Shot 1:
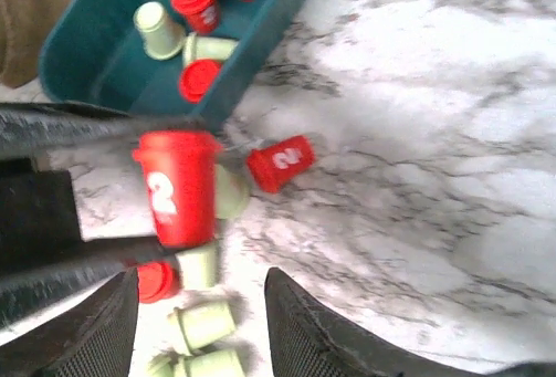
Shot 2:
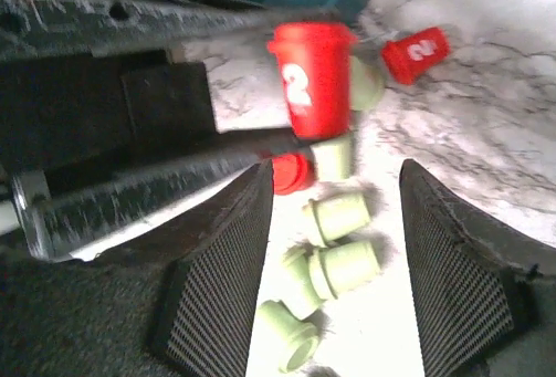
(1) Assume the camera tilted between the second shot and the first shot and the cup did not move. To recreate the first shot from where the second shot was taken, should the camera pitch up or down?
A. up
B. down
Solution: A. up
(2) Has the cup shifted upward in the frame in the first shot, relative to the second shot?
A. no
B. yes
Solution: A. no
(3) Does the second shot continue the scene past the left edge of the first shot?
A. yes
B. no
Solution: A. yes
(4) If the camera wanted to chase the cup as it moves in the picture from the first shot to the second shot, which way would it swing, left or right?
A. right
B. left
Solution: A. right
